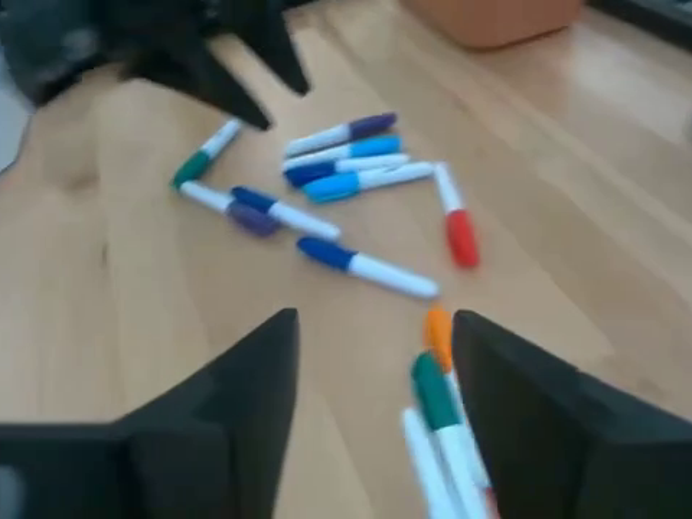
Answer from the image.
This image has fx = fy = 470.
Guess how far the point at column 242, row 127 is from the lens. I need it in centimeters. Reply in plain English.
The depth of the point at column 242, row 127 is 39.0 cm.
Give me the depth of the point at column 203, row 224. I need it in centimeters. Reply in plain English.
The z-distance from the camera to the point at column 203, row 224 is 32.0 cm.
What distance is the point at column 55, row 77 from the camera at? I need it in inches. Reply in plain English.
In this image, the depth of the point at column 55, row 77 is roughly 7.7 in.
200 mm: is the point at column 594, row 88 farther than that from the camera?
Yes
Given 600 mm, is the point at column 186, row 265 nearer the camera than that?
Yes
